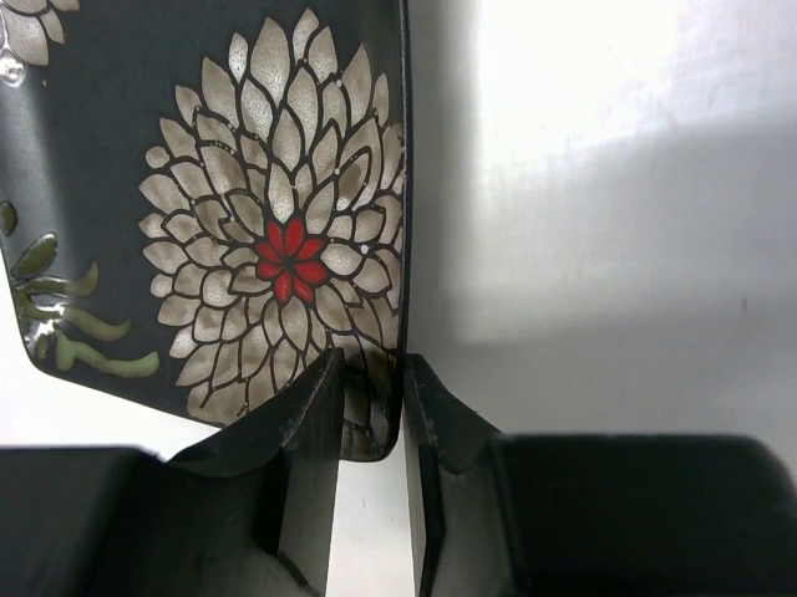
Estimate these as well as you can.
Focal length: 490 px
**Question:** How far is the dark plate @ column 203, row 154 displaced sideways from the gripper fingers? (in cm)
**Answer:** 5.0 cm left

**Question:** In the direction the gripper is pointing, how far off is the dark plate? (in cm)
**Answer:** 4.2 cm

